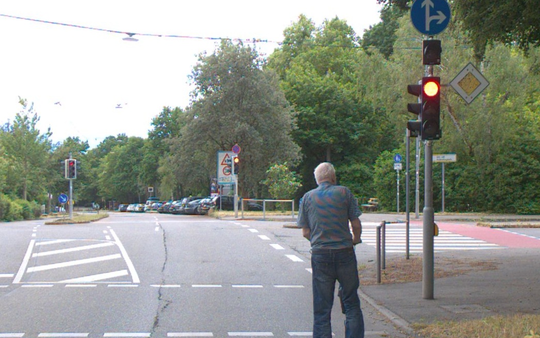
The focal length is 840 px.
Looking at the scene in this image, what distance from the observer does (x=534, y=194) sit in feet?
139

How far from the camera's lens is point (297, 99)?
61.7 meters

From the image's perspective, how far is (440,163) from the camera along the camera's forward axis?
44.1 metres

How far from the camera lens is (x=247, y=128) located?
5031 centimetres

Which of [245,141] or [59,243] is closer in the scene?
[59,243]

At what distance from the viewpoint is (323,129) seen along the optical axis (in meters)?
61.0

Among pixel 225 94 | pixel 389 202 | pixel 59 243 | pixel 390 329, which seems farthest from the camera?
pixel 225 94

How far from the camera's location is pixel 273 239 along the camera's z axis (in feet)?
82.2

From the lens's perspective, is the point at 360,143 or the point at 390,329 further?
the point at 360,143

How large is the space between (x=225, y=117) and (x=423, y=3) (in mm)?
39654

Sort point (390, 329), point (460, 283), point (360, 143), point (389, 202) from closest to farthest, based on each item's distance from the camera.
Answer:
point (390, 329), point (460, 283), point (389, 202), point (360, 143)

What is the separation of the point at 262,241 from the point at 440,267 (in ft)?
26.0

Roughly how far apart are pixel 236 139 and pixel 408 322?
4131 centimetres

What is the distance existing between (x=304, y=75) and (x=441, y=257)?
45419 mm

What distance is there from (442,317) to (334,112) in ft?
167

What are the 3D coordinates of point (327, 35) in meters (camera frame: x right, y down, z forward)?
(5.48, -12.09, 80.10)

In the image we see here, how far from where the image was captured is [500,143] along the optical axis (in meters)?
42.5

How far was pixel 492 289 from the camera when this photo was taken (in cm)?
1303

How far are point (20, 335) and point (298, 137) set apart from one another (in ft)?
173

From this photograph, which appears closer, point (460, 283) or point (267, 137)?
point (460, 283)

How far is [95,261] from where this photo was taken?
725 inches

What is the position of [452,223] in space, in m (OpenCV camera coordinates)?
(7.37, 2.11, 33.67)

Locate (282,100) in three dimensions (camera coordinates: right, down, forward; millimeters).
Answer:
(790, -4030, 52261)
